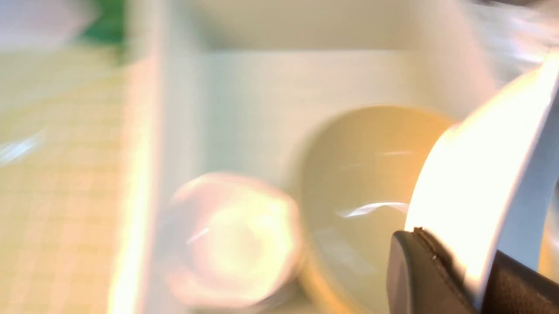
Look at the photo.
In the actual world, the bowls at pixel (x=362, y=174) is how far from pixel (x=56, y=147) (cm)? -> Roughly 42.8 cm.
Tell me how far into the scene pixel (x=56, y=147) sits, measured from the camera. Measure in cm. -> Roughly 55.2 cm.
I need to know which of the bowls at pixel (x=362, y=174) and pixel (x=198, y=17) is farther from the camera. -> Pixel (x=198, y=17).
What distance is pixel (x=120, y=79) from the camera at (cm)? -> Roughly 60.3 cm.
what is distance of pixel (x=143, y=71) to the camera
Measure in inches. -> Roughly 17.1 in.
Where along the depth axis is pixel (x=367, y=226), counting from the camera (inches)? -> Roughly 14.7 in.
